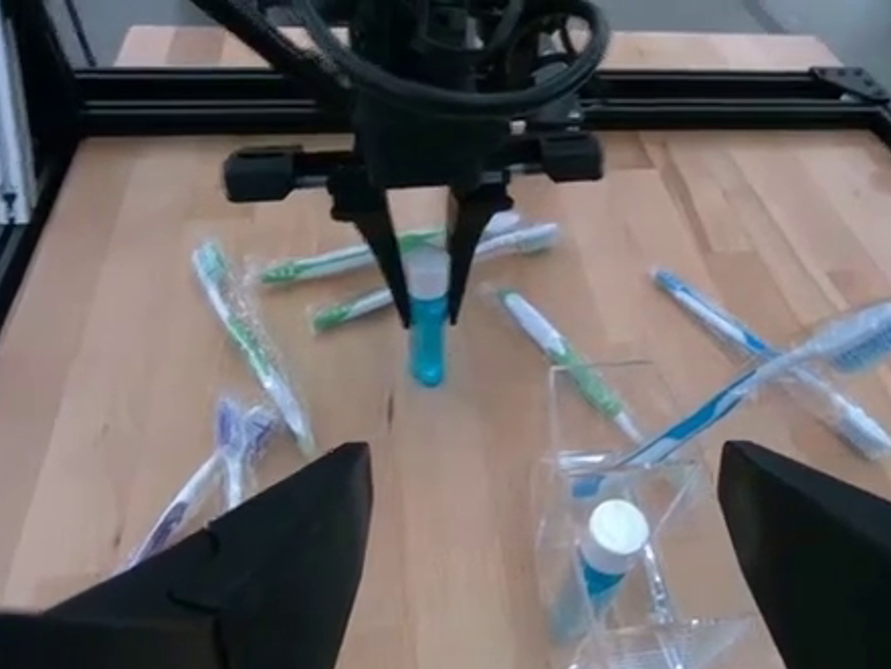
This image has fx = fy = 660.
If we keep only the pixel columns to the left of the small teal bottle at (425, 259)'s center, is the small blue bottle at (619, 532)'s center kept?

no

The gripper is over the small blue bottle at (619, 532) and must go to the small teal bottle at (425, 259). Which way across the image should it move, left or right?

left

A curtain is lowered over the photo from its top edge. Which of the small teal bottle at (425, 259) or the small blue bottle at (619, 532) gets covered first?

the small teal bottle

